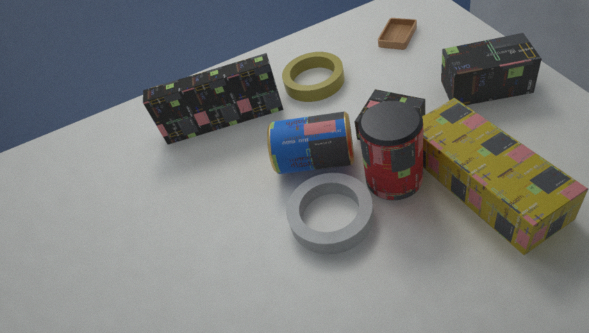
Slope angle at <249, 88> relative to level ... 90 deg
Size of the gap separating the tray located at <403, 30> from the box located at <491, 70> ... 106 mm
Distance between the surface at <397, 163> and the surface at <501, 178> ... 113 mm
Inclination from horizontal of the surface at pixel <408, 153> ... 90 deg
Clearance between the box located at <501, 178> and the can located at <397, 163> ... 5 mm
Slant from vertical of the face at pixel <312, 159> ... 10 deg
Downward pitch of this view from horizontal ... 47 deg
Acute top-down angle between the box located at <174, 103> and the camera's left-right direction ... 12 deg
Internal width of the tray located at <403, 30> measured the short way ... 45 mm
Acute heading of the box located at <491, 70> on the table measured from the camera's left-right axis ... 3 deg
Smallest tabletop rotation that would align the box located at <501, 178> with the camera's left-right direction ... 60 deg
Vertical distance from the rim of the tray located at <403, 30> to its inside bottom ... 11 mm
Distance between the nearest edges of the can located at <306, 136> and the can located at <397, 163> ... 16 mm
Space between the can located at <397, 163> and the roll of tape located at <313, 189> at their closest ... 8 mm
